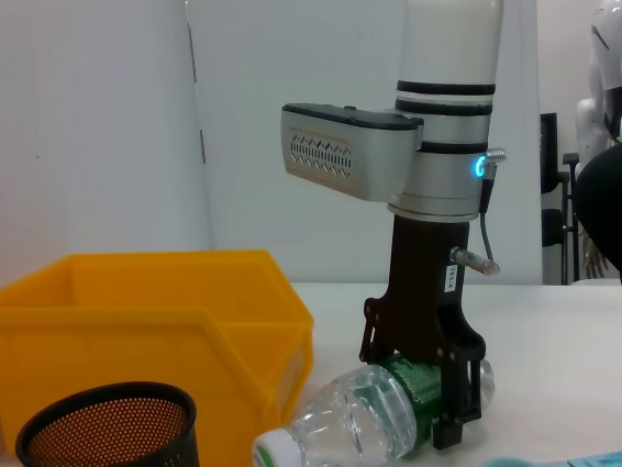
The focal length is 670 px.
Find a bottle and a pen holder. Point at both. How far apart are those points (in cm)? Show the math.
Bottle: pixel (358, 423), depth ~ 41.4 cm
Pen holder: pixel (106, 427), depth ~ 35.6 cm
Difference in the image plane ~ 14.3 cm
Depth difference = 41.4 - 35.6 = 5.8 cm
Straight-line distance = sqrt(difference in the image plane**2 + depth difference**2) = sqrt(14.3**2 + 5.8**2) = 15.4 cm
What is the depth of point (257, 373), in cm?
54.3
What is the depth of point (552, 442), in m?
0.449
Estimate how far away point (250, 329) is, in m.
0.550
